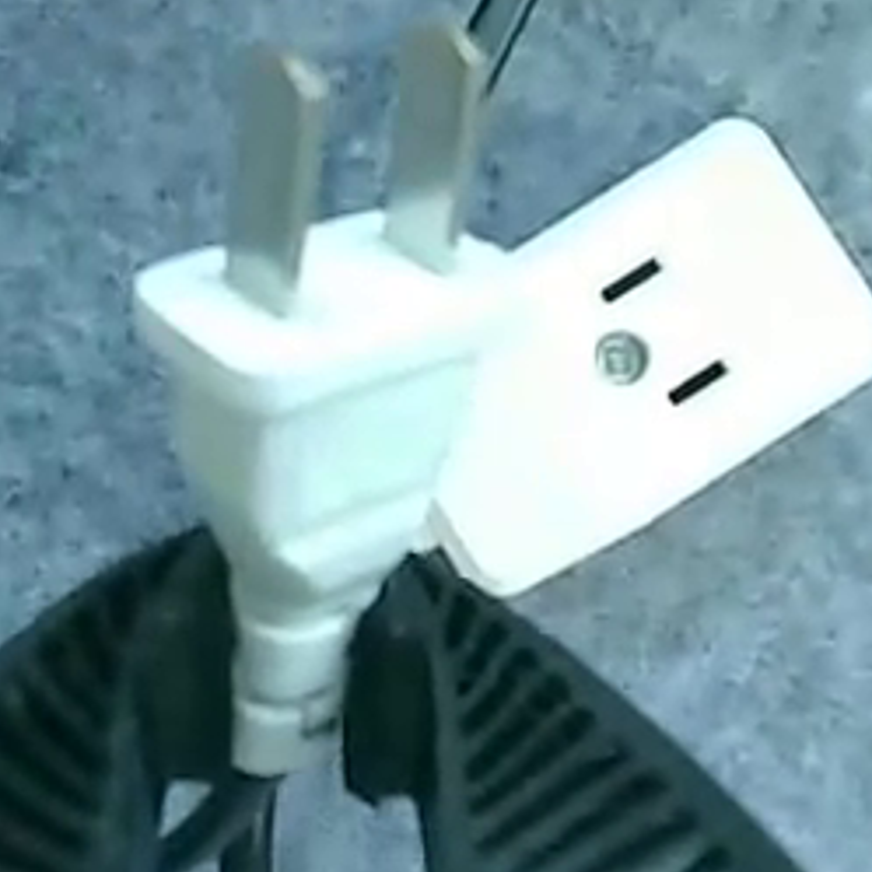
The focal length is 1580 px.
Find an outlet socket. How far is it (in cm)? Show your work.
Pixel: (670, 351)
Edges: (539, 238), (701, 488)
Size in the image = √((701 - 539)² + (488 - 238)²) = 298 px
Physical size ≈ 2.9 cm
Distance = focal length × physical size / size in the image = 1580 × 2.9 / 298 = 15.4 cm
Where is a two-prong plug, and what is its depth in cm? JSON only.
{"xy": [306, 383], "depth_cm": 10.0}
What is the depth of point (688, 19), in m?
0.175
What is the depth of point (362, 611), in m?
0.120
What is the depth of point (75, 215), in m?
0.169
